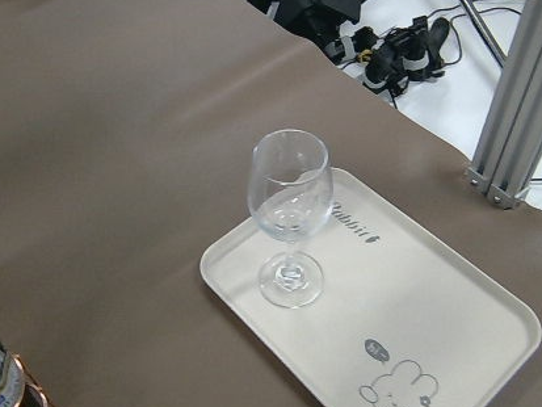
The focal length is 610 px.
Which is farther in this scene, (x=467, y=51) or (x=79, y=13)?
(x=467, y=51)

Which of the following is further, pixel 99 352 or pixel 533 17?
pixel 99 352

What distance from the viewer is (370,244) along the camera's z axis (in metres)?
0.68

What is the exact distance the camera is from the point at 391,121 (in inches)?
31.50

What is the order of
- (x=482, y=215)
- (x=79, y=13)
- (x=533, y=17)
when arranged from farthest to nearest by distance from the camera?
(x=79, y=13) > (x=482, y=215) > (x=533, y=17)

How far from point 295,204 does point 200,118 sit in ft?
1.14

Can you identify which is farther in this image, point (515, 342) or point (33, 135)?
point (33, 135)

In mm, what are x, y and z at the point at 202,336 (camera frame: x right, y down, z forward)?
(-69, 135, 621)

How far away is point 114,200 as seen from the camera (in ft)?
2.40

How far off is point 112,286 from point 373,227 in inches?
11.70

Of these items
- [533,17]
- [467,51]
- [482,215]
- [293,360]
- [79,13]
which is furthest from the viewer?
[467,51]

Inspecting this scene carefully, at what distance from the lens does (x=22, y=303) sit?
25.59 inches

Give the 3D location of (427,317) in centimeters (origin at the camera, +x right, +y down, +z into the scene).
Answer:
(15.8, 11.4, 62.6)

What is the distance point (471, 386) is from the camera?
581 mm

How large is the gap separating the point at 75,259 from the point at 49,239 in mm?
46

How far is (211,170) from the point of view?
758mm

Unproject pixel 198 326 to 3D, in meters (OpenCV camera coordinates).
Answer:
(-0.074, 0.126, 0.628)

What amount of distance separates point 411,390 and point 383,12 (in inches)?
30.17

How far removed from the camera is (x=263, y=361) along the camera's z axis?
0.60 m

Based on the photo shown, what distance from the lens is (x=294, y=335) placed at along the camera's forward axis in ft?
2.03

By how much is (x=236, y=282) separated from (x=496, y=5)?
0.80m

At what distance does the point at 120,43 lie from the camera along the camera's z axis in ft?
3.04

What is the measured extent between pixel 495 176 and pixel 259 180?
31.8 cm
